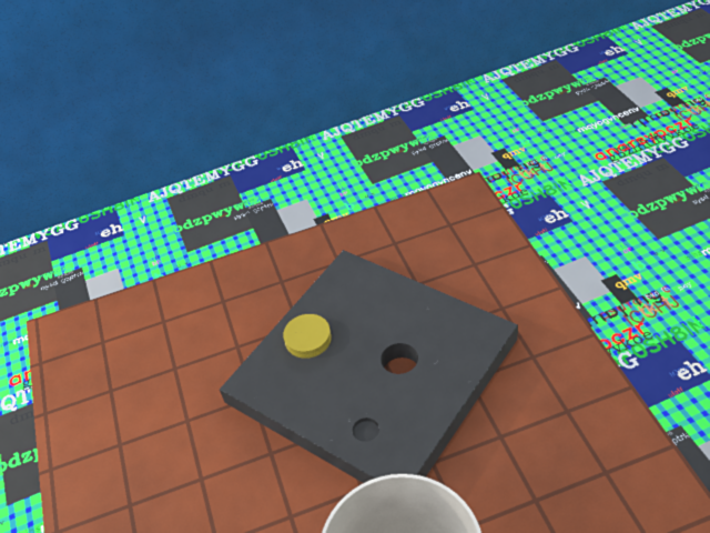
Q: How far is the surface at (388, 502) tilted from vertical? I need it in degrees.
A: 1
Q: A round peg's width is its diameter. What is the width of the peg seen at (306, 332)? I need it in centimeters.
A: 3.3
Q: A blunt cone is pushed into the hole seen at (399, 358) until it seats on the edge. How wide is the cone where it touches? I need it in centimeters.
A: 2.6
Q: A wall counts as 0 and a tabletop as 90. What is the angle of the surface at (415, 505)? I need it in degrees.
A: 2
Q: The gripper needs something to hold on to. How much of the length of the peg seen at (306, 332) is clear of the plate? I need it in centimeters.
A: 0.8
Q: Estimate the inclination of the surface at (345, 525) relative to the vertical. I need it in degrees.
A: 1
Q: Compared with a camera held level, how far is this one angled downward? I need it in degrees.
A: 47
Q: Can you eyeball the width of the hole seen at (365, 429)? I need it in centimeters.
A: 1.8
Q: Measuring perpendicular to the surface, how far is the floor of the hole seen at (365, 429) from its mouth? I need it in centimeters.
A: 0.4
